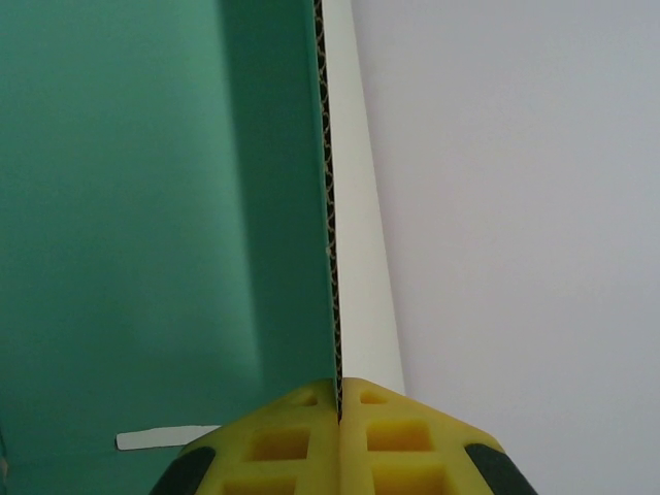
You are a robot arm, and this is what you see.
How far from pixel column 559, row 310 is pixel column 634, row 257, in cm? Roughly 9 cm.
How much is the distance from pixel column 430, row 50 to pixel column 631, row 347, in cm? Looks like 39 cm.
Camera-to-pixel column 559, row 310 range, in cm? The depth is 44 cm.
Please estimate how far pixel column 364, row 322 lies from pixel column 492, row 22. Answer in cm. Around 34 cm, point to point.
